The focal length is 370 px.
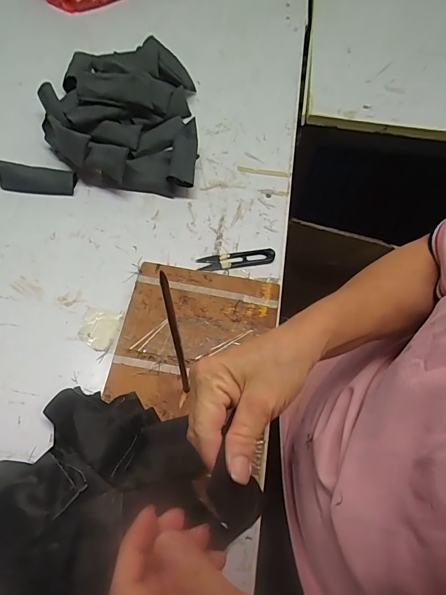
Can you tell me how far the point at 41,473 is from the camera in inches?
12.63

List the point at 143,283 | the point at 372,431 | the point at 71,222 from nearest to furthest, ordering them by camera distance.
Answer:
the point at 372,431, the point at 143,283, the point at 71,222

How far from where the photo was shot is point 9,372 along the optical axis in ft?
1.310

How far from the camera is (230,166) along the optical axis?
581 mm

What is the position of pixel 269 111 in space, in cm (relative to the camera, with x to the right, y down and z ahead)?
(7.3, -30.3, 64.4)

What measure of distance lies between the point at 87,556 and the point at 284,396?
0.232 m

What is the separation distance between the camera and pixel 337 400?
355 millimetres

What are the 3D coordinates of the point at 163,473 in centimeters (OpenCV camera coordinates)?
(-5.6, 16.6, 32.9)

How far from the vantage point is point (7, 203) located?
521 mm

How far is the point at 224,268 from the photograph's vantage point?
489 millimetres

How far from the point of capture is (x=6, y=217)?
19.94 inches

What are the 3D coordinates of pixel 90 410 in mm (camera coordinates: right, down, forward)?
(-138, 118, 362)

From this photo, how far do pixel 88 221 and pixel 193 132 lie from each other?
198 millimetres

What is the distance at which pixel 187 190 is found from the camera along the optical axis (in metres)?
0.541

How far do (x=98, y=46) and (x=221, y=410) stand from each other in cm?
70.3

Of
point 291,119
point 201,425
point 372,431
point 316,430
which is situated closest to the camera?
point 201,425

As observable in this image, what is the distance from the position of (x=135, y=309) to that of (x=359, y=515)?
30.9 cm

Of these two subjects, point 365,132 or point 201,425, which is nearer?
point 201,425

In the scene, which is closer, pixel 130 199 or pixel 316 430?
pixel 316 430

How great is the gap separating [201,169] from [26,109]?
0.313 meters

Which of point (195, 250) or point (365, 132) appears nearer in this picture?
point (195, 250)

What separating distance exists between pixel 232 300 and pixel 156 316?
0.315 feet

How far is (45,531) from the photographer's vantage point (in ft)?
0.961
